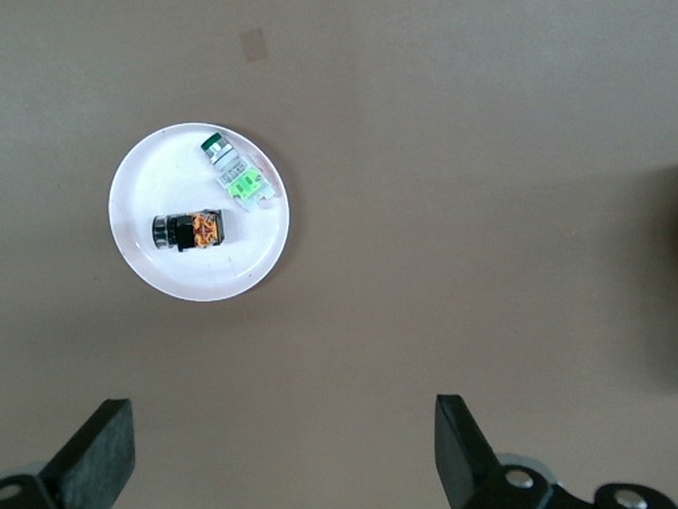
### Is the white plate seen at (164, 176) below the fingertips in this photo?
no

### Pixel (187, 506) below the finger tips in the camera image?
yes

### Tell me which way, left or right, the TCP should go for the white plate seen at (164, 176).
left

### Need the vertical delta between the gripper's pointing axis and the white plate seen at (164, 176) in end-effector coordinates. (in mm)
up by 69

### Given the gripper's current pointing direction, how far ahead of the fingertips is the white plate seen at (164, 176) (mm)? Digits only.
377

